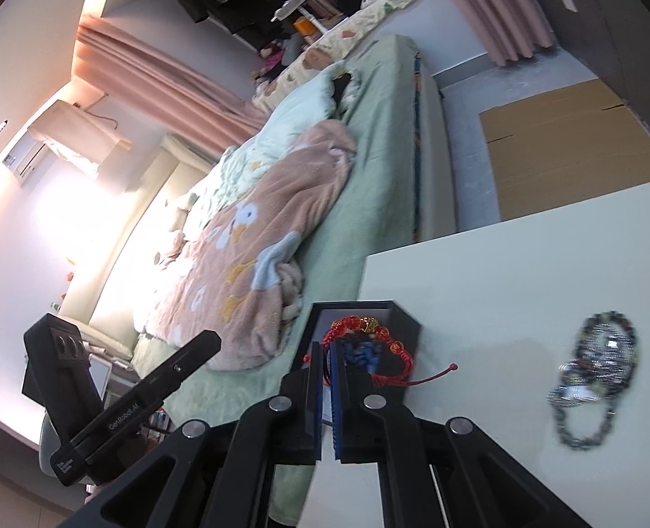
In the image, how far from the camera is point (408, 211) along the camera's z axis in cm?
51.7

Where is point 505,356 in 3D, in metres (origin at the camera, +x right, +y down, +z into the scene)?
(0.148, 0.074, 0.187)

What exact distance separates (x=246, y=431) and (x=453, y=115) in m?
1.486

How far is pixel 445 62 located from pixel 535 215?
154.7cm

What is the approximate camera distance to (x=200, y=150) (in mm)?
2246

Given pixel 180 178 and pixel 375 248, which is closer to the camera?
pixel 375 248

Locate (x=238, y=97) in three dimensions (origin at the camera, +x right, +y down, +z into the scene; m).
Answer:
(-0.643, -1.251, 1.762)

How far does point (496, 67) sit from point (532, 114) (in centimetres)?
59.8

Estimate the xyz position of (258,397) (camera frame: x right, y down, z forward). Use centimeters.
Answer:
(-10.4, 20.6, 39.3)

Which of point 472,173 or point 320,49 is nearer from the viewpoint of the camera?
point 472,173

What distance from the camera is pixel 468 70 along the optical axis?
3.831ft

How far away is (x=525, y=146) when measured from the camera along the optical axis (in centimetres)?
75.3

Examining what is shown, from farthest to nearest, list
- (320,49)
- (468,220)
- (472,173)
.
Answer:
(320,49) → (472,173) → (468,220)

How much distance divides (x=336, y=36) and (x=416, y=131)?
41.43 inches

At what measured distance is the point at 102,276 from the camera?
1647 mm

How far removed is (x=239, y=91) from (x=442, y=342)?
7.439 ft

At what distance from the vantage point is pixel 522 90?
85.6 centimetres

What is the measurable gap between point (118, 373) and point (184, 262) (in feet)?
3.613

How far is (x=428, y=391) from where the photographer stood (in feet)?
0.727

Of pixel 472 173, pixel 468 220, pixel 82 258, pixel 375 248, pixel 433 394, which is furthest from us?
pixel 82 258

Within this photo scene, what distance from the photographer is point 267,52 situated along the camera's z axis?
78.15 inches

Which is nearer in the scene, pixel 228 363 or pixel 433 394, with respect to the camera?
pixel 433 394

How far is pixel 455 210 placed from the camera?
88.1 centimetres
